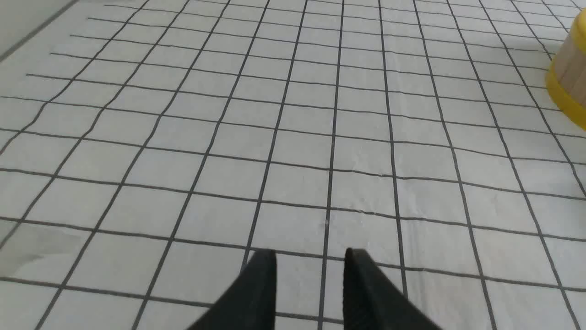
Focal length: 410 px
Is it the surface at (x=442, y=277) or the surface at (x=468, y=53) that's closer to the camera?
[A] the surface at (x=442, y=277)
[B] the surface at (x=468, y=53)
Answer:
[A]
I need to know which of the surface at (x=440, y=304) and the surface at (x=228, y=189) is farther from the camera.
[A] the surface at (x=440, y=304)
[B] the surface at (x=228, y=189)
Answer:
[B]
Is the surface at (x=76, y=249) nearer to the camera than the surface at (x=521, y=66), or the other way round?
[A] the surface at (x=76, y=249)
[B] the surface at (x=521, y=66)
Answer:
[A]
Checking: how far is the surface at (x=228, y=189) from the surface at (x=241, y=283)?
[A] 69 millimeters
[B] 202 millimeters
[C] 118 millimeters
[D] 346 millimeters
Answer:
[B]
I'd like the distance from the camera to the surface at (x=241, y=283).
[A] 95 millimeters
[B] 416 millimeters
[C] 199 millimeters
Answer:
[A]
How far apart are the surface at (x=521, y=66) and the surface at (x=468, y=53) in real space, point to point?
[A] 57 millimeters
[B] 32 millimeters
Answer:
[A]
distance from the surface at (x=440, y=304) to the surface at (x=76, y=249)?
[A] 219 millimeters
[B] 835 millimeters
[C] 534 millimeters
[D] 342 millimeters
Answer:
[A]
